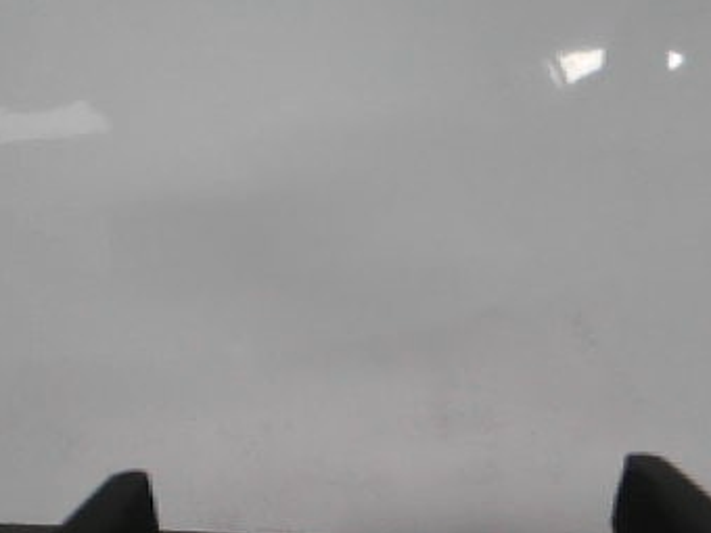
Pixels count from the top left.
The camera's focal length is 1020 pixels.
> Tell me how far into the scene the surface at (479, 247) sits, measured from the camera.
Estimated at 21.3 centimeters.
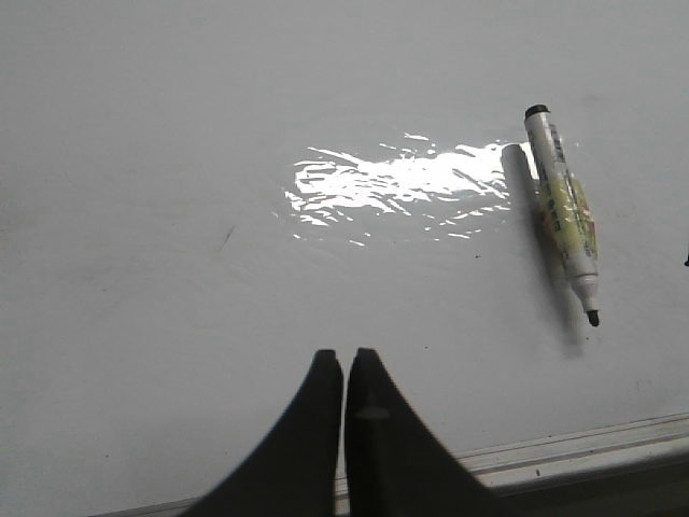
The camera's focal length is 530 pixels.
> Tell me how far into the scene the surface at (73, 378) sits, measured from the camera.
Estimated at 24.2 centimeters.
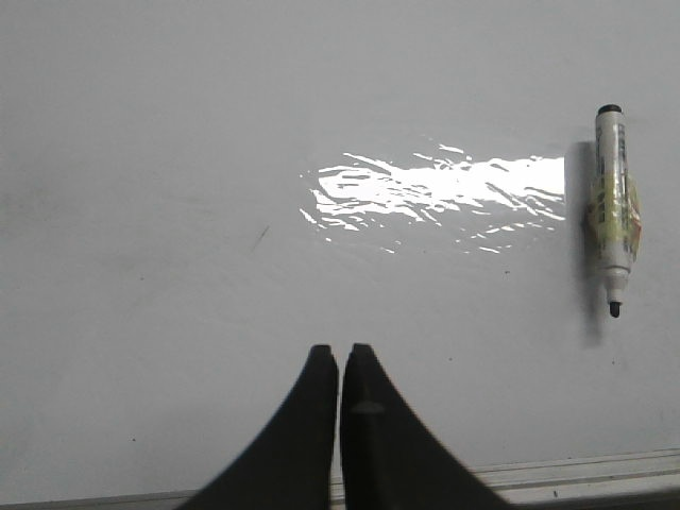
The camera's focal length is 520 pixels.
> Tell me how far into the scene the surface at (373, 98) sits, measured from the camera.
Estimated at 33.0 centimeters.
